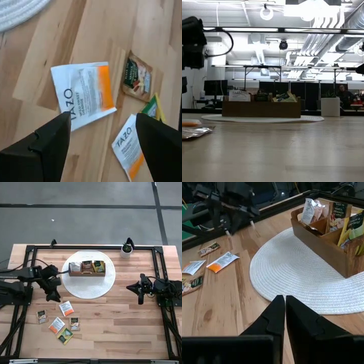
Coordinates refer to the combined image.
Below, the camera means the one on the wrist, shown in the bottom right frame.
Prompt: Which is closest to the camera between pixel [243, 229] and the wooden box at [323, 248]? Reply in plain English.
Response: The wooden box at [323, 248] is in front.

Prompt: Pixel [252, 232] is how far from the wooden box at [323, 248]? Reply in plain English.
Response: Somewhere around 13.3 inches.

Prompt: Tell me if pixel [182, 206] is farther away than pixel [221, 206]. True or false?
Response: True.

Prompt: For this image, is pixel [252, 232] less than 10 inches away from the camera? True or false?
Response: False.

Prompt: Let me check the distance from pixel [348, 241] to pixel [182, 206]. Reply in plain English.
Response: The distance is about 118.1 inches.

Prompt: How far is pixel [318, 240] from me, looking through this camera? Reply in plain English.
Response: I'd say 13.0 inches.

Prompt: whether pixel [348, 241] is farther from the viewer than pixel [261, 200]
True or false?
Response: False.

